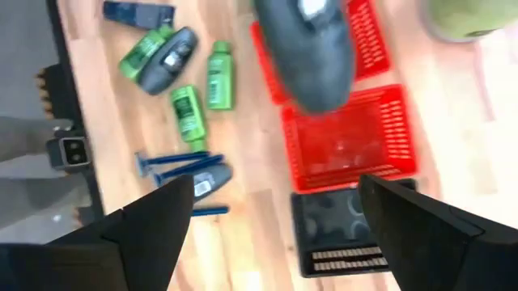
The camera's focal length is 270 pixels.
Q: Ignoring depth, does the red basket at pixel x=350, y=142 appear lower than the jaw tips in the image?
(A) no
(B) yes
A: (A)
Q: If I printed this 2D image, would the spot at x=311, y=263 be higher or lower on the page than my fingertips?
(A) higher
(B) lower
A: (B)
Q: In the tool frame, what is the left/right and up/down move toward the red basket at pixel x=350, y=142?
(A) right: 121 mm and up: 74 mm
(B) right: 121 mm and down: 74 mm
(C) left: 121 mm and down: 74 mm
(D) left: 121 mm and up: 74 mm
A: (B)
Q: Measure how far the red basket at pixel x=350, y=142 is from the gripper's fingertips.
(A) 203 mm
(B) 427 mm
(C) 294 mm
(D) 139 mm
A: (C)
